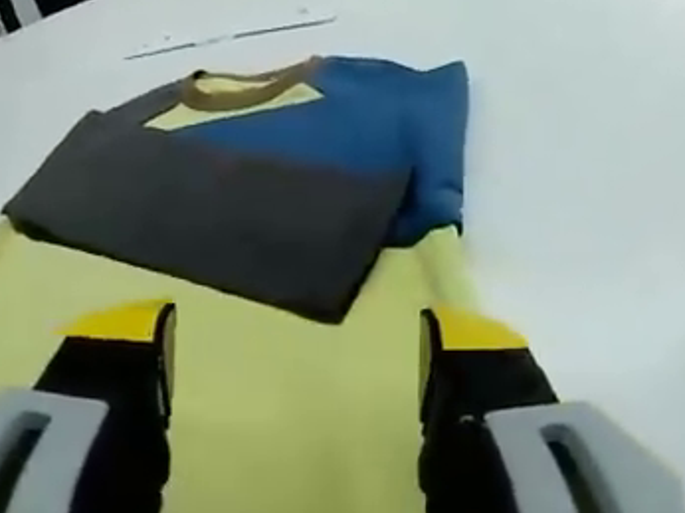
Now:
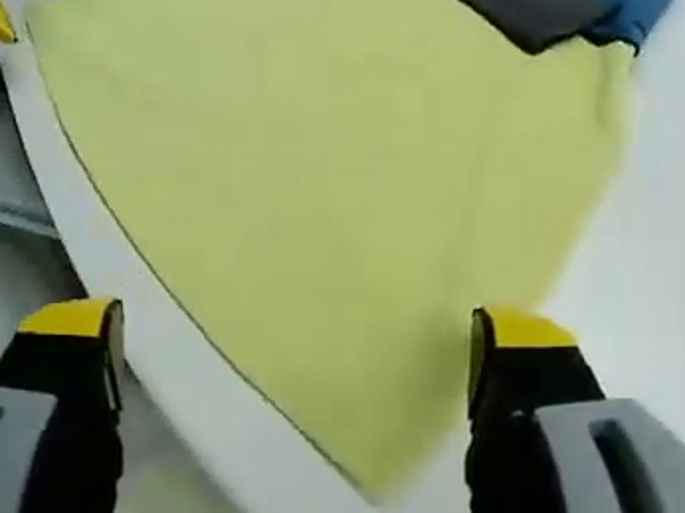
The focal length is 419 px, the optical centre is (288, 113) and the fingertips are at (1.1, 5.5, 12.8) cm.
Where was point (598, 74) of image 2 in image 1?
[424, 284]
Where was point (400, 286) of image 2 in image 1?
out of view
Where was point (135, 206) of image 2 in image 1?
out of view
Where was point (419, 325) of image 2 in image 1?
out of view
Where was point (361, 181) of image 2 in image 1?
out of view
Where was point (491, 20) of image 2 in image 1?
[275, 302]
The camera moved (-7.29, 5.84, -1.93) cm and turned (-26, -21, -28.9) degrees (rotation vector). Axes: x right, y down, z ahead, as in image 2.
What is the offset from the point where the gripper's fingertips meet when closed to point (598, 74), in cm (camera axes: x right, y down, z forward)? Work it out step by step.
In image 1: (424, 284)
Lens distortion: too large to triangulate
Estimated depth ≈ 17.3 cm
Right of the camera ≈ 16.1 cm
Down from the camera ≈ -2.0 cm
From the fingertips = (right, down, depth) - fingertips = (16.1, -2.0, 17.3) - (1.1, 5.5, 12.8) = (15.0, -7.5, 4.5) cm
Between the fingers? no
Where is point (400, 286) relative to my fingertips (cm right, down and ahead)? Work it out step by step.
In image 1: out of view, so can't triangulate
Estimated depth ≈ 13.4 cm
Right of the camera ≈ 3.9 cm
Down from the camera ≈ 6.0 cm
From the fingertips = (right, down, depth) - fingertips = (3.9, 6.0, 13.4) - (1.1, 5.5, 12.8) = (2.8, 0.5, 0.6) cm
Between the fingers? maybe
